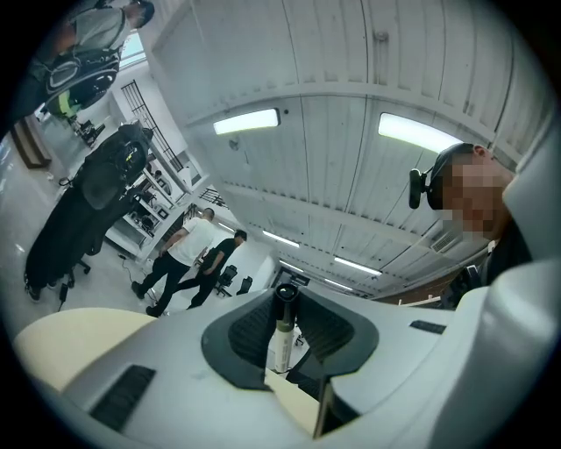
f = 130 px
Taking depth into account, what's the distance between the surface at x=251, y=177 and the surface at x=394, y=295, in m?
5.581 m
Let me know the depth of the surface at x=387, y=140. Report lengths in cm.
106.7 cm
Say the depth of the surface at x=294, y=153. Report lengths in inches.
72.0 in
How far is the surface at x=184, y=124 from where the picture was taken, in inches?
81.3 in
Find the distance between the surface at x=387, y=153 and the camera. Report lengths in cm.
117.8 cm
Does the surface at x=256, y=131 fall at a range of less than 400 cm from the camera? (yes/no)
Yes
